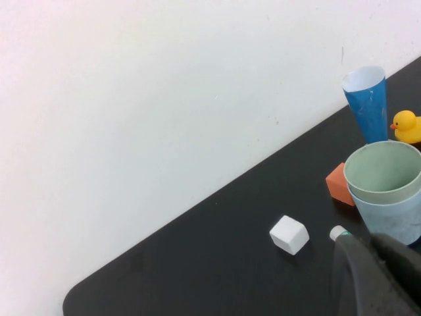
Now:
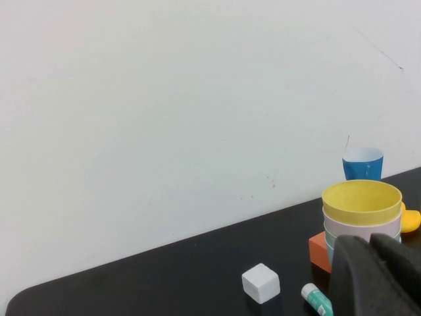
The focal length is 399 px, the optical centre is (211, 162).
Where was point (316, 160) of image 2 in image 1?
[314, 83]
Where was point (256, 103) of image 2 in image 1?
[239, 47]
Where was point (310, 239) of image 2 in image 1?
[327, 178]
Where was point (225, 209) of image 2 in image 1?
[235, 160]
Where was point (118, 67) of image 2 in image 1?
[84, 58]
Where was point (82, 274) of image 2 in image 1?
[120, 259]
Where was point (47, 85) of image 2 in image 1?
[19, 101]
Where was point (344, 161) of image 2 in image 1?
[345, 92]
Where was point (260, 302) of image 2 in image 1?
[293, 253]
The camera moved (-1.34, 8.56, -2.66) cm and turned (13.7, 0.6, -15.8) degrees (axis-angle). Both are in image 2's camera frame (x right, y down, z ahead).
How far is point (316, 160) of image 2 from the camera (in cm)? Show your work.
Same point in image 1: (314, 83)
Lens distortion: small
Without the rotation = (314, 83) rotated by (-13.7, -0.6, 15.8) degrees = (313, 208)
Shift in y = 208 - 160 = 48 px
Pixels from centre = 208 - 162 = 46 px
Depth = (focal length * move down - pixels from centre * move ahead) / shift = (399 * 8.56 - 46 * (-2.66)) / 48 = (3415.44 - (-122.36)) / 48 = 3537.8 / 48 = 73.7 cm
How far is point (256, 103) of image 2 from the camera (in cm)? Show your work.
Same point in image 1: (239, 47)
Lens distortion: small
Without the rotation = (239, 47) rotated by (-13.7, -0.6, 15.8) degrees = (250, 155)
Shift in y = 155 - 103 = 52 px
Pixels from centre = 155 - 162 = -7 px
Depth = (focal length * move down - pixels from centre * move ahead) / shift = (399 * 8.56 - (-7) * (-2.66)) / 52 = (3415.44 - 18.62) / 52 = 3396.82 / 52 = 65.3 cm
